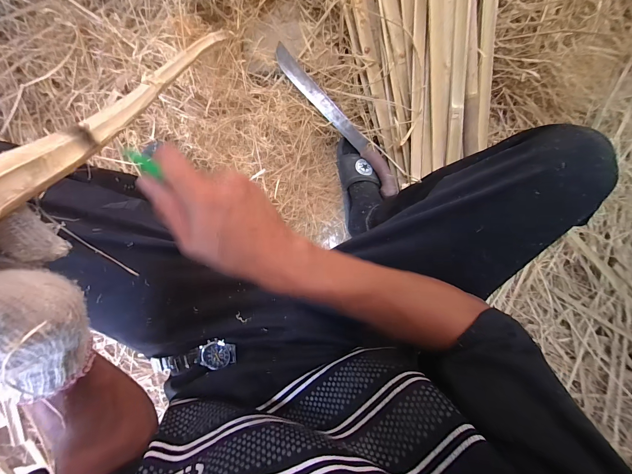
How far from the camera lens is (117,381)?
0.756 feet

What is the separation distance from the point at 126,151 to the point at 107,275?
51.6 centimetres

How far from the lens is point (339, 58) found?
0.64m

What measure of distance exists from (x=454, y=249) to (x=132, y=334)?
391 millimetres

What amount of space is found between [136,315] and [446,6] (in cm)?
74.6

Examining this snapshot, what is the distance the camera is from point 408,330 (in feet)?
0.89

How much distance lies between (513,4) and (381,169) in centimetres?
40.7

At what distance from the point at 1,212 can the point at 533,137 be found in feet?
1.35

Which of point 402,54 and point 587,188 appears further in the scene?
point 402,54

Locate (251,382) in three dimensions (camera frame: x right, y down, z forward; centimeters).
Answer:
(-7.8, 17.5, 33.9)

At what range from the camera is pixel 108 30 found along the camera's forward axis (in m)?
0.59

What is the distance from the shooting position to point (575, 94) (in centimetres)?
57.9

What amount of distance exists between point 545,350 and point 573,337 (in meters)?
0.08

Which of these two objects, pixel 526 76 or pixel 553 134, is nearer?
pixel 553 134

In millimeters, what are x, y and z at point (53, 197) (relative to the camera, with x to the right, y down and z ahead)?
(-246, -37, 262)

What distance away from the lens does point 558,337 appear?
0.81 m

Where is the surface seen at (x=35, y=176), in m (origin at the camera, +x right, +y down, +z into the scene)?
(-0.137, -0.030, 0.137)

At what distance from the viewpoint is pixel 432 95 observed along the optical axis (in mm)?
593

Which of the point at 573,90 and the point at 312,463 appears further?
the point at 573,90

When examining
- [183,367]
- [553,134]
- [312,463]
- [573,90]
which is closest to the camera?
[312,463]

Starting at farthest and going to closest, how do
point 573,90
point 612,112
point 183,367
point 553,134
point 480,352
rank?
1. point 612,112
2. point 573,90
3. point 183,367
4. point 553,134
5. point 480,352

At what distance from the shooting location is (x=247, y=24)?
597mm

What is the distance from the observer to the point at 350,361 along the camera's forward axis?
0.31 meters
